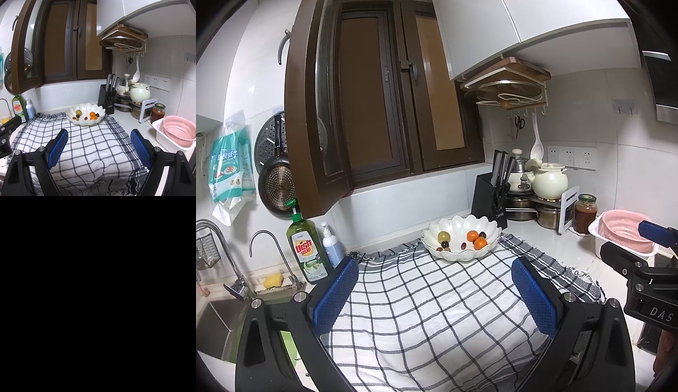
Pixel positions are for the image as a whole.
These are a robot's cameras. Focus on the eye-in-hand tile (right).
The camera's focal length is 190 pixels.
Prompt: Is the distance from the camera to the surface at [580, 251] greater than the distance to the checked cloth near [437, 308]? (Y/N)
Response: Y

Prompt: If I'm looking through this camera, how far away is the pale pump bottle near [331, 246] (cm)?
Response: approximately 55.9cm

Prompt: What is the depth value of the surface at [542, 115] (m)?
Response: approximately 0.698m

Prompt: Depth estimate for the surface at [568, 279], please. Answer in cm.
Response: approximately 37.7cm

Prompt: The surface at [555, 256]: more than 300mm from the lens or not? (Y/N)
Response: Y

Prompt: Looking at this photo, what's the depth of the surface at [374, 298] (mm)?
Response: approximately 453mm

